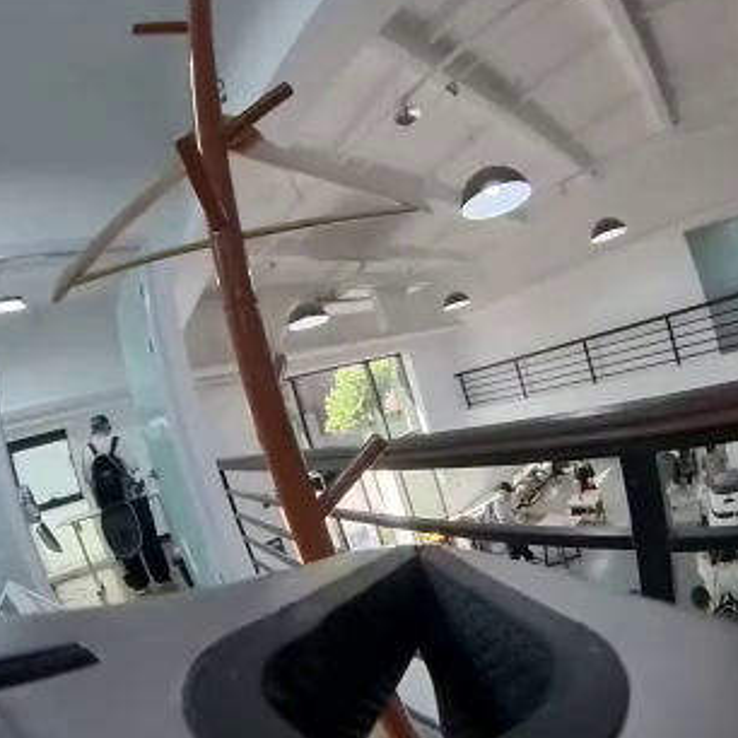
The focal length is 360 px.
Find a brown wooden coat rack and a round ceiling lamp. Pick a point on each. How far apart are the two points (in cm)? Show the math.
Brown wooden coat rack: pixel (230, 264), depth ≈ 31.1 cm
Round ceiling lamp: pixel (488, 191), depth ≈ 224.4 cm
Difference in the image plane ≈ 123.9 cm
Depth difference = 224.4 − 31.1 = 193.3 cm
Distance = √(difference in the image plane² + depth difference²) = √(123.9² + 193.3²) = 229.6 cm
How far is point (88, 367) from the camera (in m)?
2.99
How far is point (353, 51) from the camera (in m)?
0.93
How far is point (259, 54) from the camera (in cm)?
100.3
